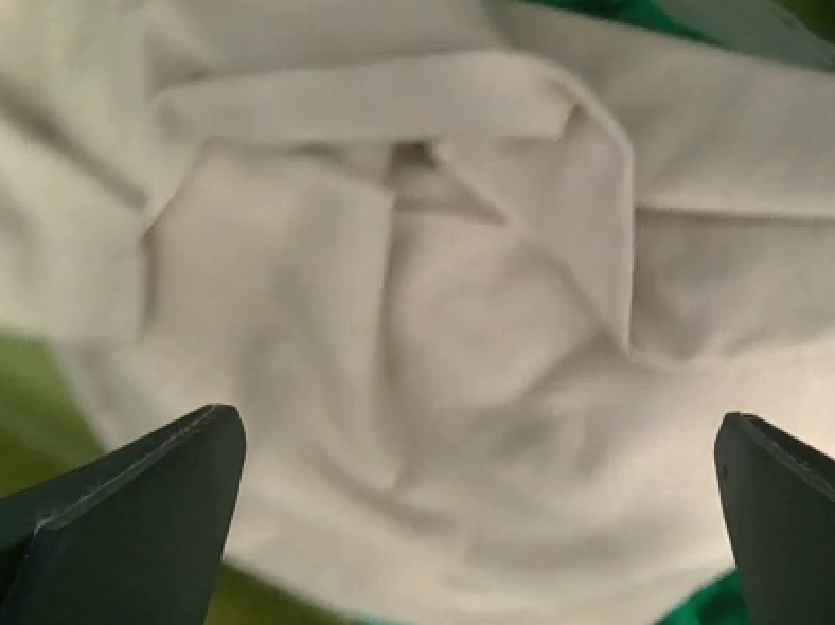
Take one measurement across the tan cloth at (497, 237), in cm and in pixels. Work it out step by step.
Real size ≈ 16.4 cm
Opposite edges: (386, 619), (562, 15)
Apparent size = √((562 − 386)² + (619 − 15)²) = 629 px
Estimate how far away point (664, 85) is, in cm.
17.9
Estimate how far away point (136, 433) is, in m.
0.219
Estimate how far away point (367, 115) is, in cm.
17.1
